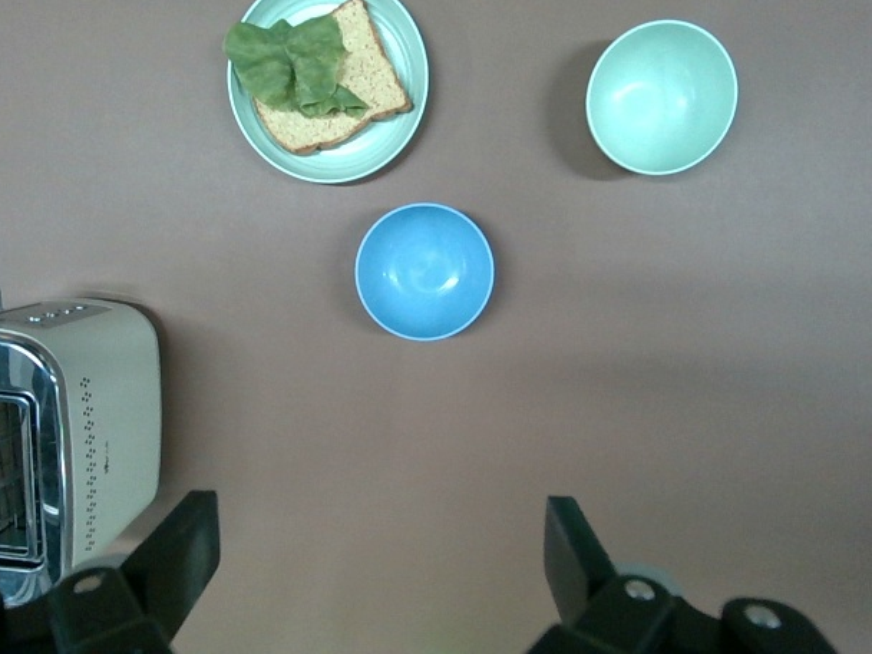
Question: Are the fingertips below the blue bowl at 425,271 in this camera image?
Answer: yes

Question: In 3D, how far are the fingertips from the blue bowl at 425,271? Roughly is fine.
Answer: roughly 44 cm

